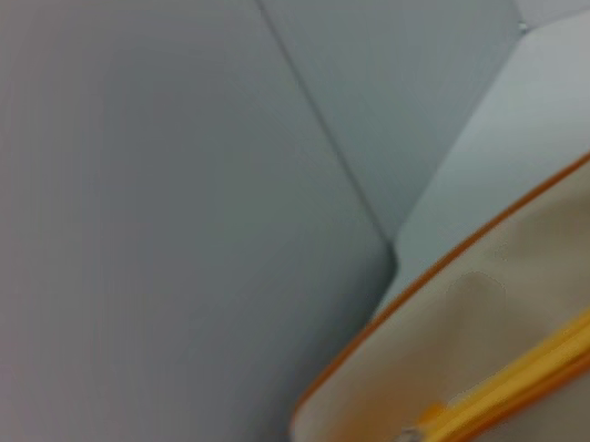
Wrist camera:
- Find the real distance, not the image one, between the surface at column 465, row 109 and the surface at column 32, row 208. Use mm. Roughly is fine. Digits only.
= 485
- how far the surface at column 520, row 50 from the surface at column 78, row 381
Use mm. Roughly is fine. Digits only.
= 643
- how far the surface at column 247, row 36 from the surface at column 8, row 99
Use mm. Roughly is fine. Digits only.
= 182
